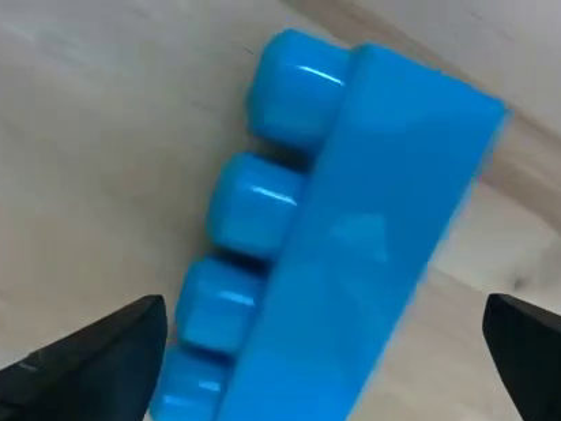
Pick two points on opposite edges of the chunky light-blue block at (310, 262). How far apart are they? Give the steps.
Actual size ≈ 5.6 cm
Opposite edges: (210, 216), (405, 306)
Apparent size = √((405 - 210)² + (306 - 216)²) = 215 px
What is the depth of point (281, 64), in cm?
9.8
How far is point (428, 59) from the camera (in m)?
0.127
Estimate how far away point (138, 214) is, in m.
0.138
